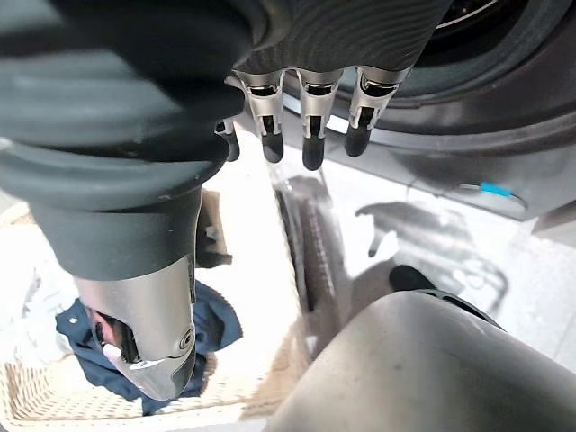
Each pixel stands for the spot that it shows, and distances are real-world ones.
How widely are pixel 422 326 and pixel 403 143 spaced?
0.29 m

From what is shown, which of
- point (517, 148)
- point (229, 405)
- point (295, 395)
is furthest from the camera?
point (229, 405)

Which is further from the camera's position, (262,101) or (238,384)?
(238,384)

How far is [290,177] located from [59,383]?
0.54 m

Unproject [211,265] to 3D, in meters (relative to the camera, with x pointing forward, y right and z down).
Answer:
(0.449, -0.099, 0.056)

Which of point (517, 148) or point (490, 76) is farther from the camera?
point (517, 148)

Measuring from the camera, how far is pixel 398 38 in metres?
0.08

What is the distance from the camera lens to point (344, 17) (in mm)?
70

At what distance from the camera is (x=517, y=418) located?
83 millimetres

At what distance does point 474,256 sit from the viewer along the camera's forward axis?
1.763ft

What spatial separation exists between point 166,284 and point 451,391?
3.67 inches

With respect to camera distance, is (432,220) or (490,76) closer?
(490,76)

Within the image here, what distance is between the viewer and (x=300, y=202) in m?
0.64

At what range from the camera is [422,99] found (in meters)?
0.28

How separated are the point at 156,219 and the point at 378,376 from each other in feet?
0.29

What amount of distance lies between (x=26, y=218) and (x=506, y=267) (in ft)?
2.61

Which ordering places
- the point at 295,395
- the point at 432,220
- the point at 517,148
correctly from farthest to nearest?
1. the point at 432,220
2. the point at 517,148
3. the point at 295,395

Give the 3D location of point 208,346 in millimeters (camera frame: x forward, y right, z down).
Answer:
(401, -93, 164)

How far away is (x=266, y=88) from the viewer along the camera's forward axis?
123 millimetres

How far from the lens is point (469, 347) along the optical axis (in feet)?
0.35

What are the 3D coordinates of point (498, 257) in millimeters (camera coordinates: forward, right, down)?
(525, 412, 52)

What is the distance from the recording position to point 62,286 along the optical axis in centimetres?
39.3

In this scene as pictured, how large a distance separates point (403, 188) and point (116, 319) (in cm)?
60.3
